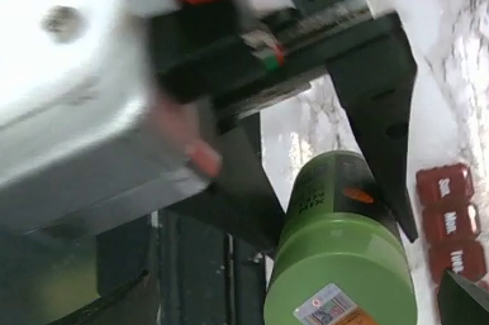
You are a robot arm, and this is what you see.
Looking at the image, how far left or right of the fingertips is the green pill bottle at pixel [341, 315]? 1.4 centimeters right to line up with the green pill bottle at pixel [341, 315].
